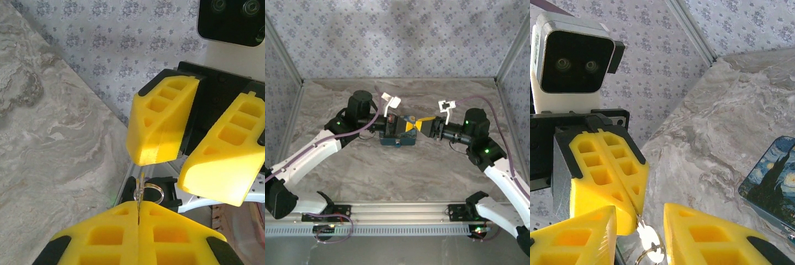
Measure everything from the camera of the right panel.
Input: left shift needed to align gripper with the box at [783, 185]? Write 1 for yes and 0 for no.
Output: 0
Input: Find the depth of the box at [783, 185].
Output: around 310 mm
